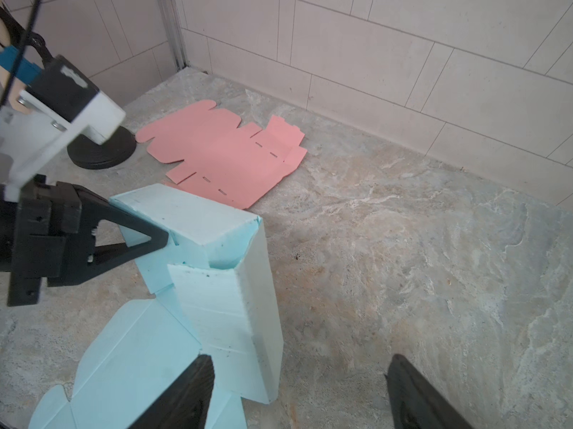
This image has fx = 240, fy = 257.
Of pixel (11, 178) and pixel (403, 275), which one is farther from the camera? Pixel (403, 275) is farther.
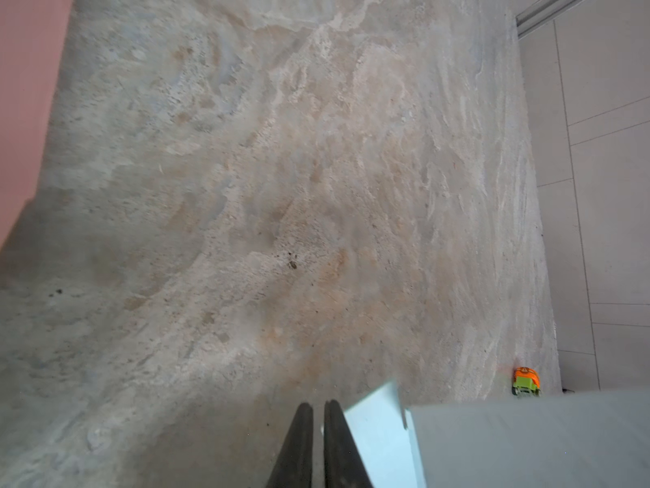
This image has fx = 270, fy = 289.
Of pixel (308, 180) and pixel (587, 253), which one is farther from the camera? Pixel (587, 253) is farther.
